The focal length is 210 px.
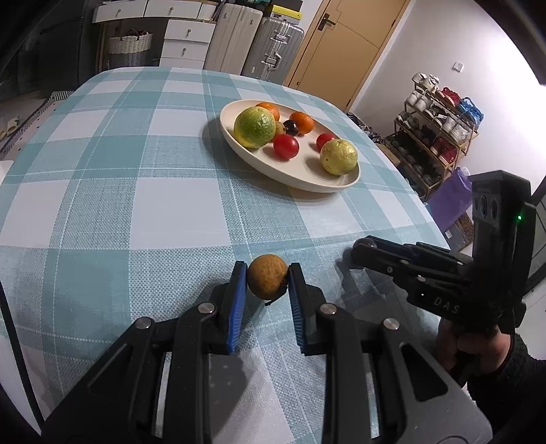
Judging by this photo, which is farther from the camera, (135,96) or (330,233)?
(135,96)

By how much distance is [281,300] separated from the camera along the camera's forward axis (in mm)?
150

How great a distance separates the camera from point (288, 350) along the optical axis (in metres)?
0.126

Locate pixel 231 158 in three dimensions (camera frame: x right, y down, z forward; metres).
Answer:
(-0.043, -0.066, 0.239)

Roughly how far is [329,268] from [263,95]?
0.415 m

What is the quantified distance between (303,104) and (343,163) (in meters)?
0.312

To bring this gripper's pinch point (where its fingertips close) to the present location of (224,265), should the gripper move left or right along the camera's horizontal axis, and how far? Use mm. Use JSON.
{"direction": "left", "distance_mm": 33}

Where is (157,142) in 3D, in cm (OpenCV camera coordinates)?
(-13.0, -8.4, 21.4)

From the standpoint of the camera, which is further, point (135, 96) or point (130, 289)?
point (135, 96)

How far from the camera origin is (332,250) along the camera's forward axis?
0.201 meters

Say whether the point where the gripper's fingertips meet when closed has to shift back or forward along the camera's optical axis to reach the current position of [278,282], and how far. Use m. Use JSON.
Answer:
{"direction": "back", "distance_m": 0.021}

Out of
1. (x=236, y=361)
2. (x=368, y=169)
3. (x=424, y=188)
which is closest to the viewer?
(x=236, y=361)

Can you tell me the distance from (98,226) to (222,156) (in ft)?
0.510

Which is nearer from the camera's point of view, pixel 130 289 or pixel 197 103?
pixel 130 289

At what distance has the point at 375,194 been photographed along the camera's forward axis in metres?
0.310

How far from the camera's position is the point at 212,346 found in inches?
2.44

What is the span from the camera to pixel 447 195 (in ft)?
3.911

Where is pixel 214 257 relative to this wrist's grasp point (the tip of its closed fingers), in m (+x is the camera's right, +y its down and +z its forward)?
(-0.041, -0.002, 0.025)

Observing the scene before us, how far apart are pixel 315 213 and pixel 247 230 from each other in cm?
8.4

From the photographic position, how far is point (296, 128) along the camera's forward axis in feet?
0.990

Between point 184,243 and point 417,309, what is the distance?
266 millimetres

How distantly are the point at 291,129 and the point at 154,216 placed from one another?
234 millimetres

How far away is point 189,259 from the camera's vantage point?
0.146 meters

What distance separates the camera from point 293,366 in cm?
11.8

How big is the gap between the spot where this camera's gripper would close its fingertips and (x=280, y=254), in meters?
0.048

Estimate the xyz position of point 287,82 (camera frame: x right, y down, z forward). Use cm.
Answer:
(24.5, -168.9, 231.3)

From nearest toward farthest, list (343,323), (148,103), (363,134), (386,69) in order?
(343,323), (148,103), (363,134), (386,69)
